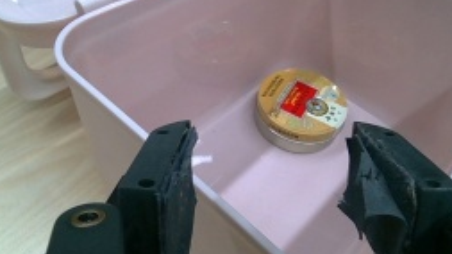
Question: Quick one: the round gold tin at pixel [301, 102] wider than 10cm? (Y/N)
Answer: N

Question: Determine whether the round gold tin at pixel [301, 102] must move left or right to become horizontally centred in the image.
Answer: left

